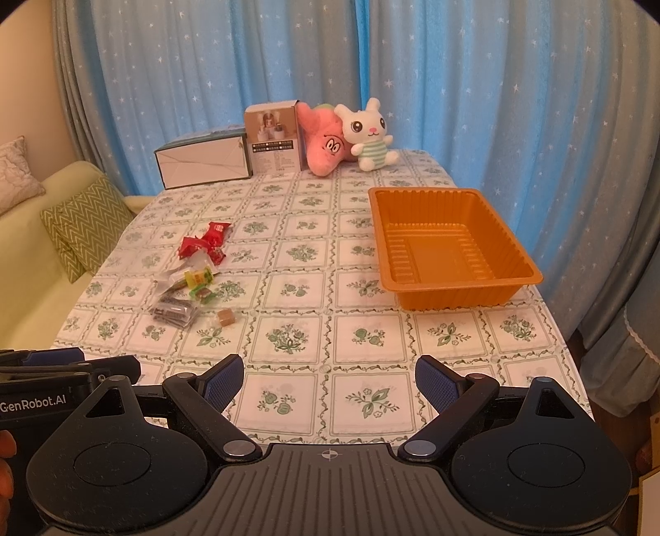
Query: What's the camera's distance to point (461, 132)? (Unit: cm) Reply in plain English.
Result: The depth is 85.3 cm.
Query: Work out how far point (501, 290) is from point (290, 316). (Unit: cm) Reply in plain English.
Result: Close to 28.0 cm.
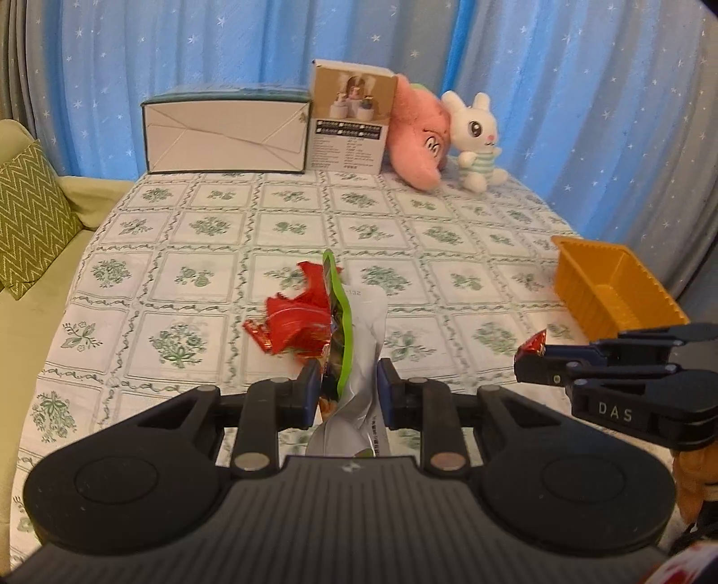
Query: What's the camera's distance to point (304, 535)? (Unit: cm) Reply in plain English.
Result: The depth is 4.2 cm.
Query: Work out how far point (457, 318) is from point (304, 535). (Unit: cm) Reply in plain English.
Result: Close to 31.6 cm.
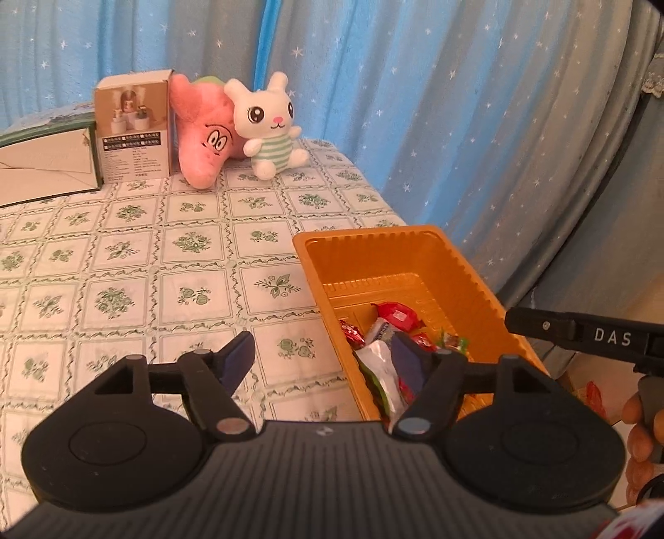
Query: What's the camera's distance to point (314, 163)? (Unit: cm) Reply in plain English.
Result: The depth is 63.1 cm.
Query: Work out how far point (272, 268) is from point (218, 112). (Unit: cm) Reply in plain English.
Result: Close to 30.7 cm.
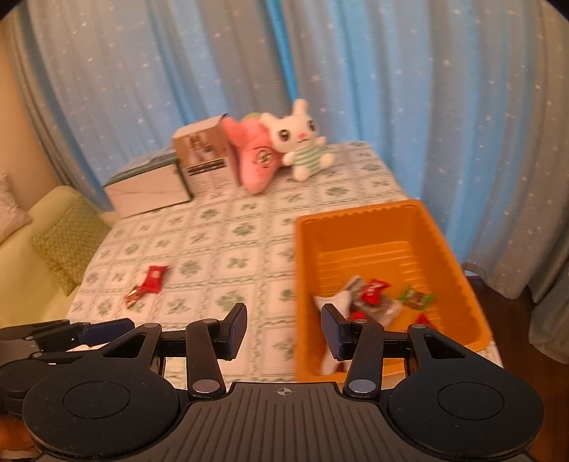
Query: What's the camera's distance to point (242, 218)? (Unit: cm) Reply in plain English.
Result: The depth is 57.7 cm.
Query: Work out how far point (121, 136) is from point (429, 88). (Unit: cm) Reply in plain English.
Result: Close to 125.4 cm.
